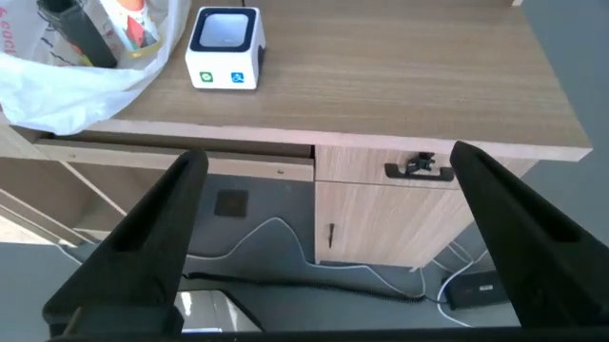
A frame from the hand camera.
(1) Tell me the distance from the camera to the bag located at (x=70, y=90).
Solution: 39.2 cm
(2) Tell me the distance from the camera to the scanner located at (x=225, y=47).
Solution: 42.2 cm
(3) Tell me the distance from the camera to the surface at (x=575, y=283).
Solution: 6.2 cm
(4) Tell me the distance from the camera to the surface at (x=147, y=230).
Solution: 8.4 cm
